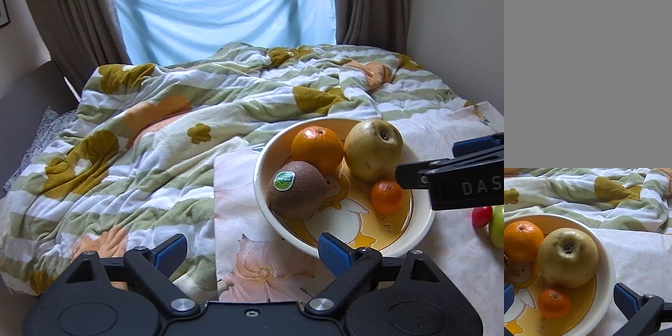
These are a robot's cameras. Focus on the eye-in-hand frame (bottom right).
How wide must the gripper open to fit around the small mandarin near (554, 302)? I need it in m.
About 0.035 meters.
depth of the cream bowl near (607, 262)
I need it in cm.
About 21.6 centimeters.
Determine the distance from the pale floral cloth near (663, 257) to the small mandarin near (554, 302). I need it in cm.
About 17.5 centimeters.
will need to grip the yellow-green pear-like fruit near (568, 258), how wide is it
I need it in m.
About 0.068 meters.
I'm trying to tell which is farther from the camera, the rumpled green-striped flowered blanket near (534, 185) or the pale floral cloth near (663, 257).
The rumpled green-striped flowered blanket.
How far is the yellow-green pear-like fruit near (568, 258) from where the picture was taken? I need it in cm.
About 19.3 centimeters.
